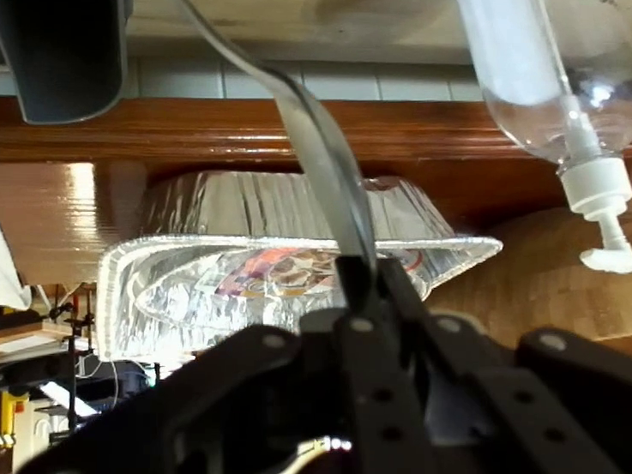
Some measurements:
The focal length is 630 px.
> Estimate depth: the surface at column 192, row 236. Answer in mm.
approximately 331 millimeters
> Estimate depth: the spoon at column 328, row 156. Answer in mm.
approximately 170 millimeters
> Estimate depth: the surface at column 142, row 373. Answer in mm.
approximately 2355 millimeters
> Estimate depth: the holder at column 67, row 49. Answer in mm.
approximately 290 millimeters
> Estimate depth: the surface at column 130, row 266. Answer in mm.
approximately 385 millimeters
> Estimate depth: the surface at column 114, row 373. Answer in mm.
approximately 2262 millimeters
